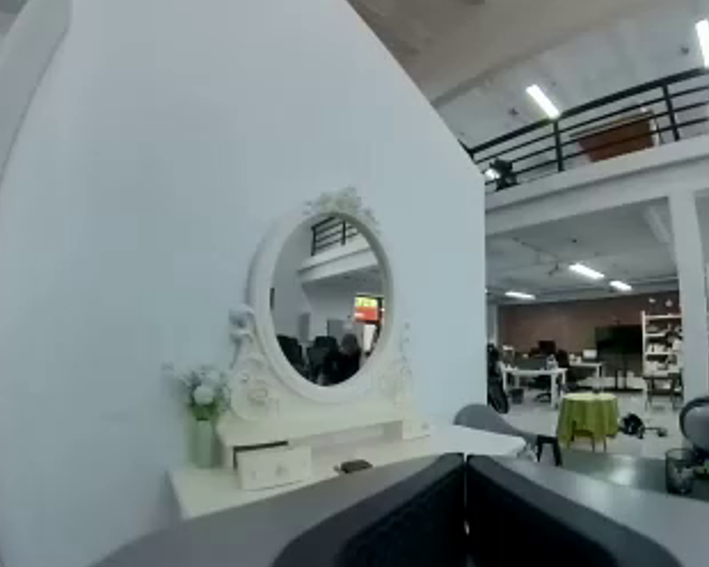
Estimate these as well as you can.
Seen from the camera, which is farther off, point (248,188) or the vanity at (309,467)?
point (248,188)
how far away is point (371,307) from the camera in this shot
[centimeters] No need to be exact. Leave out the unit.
130
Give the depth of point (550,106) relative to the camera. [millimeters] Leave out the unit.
4133
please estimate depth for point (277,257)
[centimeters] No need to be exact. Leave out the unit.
106
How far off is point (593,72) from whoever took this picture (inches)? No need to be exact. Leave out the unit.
138
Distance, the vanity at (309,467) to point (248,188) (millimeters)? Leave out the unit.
794
